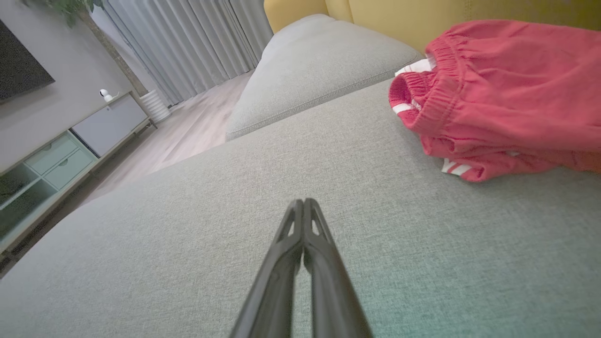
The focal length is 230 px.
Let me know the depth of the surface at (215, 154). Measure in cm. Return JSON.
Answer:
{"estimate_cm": 39}
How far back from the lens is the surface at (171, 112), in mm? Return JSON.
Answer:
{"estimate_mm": 3200}
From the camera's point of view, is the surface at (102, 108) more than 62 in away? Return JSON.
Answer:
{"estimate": true}
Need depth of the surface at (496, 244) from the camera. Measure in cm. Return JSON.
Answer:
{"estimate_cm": 13}
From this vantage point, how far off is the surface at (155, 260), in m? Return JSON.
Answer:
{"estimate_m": 0.23}
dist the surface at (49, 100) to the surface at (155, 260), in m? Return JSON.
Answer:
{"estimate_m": 2.84}
